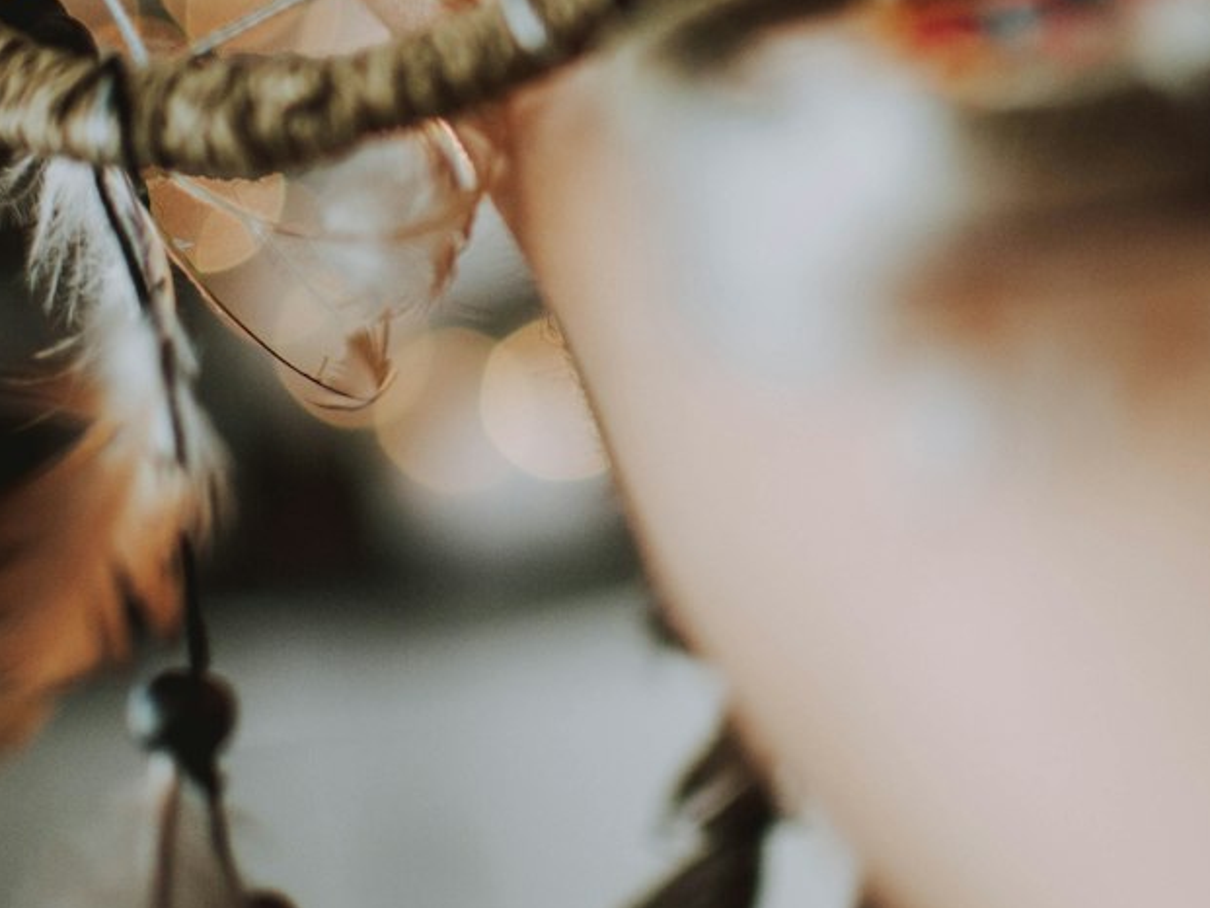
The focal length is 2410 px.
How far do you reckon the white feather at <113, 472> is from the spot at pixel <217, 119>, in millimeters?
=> Best guess: 84 millimetres.
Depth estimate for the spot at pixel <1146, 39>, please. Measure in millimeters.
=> Maybe 153 millimetres.
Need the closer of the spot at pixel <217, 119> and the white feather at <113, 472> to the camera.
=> The spot at pixel <217, 119> is closest.
